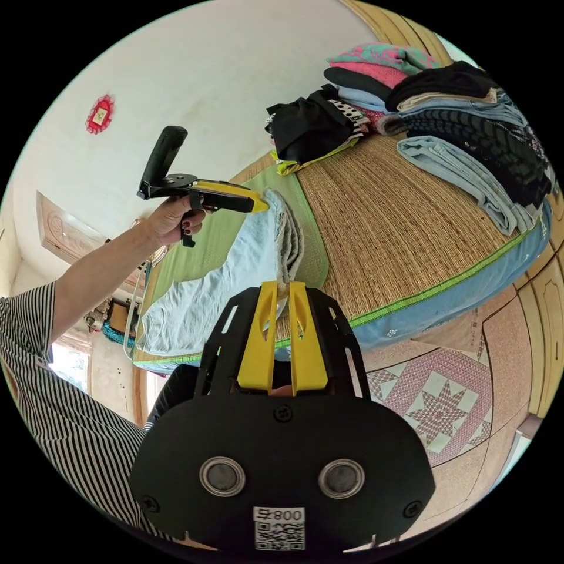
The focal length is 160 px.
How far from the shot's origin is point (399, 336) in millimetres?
294

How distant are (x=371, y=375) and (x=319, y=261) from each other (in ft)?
2.126

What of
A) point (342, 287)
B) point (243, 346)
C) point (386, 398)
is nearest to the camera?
point (243, 346)

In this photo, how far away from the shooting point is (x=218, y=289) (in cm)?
48.6

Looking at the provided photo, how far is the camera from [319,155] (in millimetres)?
402

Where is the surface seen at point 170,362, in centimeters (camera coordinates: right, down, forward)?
(-45.8, 30.4, 53.1)

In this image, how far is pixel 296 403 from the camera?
0.048 m

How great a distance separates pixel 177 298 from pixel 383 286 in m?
0.754

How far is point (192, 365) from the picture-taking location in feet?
1.575

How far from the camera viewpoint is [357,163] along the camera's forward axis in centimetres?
38.7

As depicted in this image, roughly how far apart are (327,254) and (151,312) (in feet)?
3.094

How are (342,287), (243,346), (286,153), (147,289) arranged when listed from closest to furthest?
(243,346)
(342,287)
(286,153)
(147,289)

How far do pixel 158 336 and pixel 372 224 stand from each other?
3.063ft

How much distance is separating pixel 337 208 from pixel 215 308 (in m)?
0.430

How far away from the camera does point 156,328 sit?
0.680 meters

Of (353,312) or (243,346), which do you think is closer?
(243,346)

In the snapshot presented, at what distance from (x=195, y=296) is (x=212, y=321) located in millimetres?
161

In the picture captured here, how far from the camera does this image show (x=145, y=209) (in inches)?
33.58

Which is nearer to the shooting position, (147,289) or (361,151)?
(361,151)

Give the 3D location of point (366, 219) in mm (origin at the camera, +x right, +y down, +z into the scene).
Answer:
(176, -145, 309)

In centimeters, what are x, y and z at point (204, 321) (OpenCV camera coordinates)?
(-24.3, 10.3, 46.6)

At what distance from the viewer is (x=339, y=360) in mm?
67

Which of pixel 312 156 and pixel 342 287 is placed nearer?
pixel 342 287
